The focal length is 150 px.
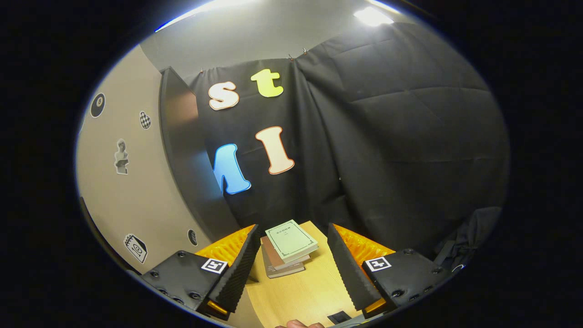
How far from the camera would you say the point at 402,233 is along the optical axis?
551 millimetres

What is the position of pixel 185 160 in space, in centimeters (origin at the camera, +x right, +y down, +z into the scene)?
(-29.5, -2.3, 31.9)

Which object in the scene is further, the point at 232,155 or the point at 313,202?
the point at 313,202

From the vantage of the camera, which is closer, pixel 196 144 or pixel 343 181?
pixel 196 144

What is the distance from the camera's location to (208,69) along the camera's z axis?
25.16 inches

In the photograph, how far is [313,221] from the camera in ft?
3.106

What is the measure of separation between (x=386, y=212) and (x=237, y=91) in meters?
1.195

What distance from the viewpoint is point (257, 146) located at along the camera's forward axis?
823 millimetres

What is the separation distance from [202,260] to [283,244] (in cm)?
57.1

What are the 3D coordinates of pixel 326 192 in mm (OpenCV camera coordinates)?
(215, 176, 892)

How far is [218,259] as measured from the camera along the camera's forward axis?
2.87 inches

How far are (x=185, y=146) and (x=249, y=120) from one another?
53.3 cm

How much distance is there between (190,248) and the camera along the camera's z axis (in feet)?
0.686

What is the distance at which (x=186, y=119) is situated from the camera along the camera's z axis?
0.362 metres

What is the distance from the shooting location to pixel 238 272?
6.8 centimetres

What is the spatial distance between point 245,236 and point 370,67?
85.3 cm

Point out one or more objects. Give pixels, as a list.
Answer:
- open door [136,191]
- wooden table [309,296]

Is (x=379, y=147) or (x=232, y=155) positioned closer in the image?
(x=379, y=147)
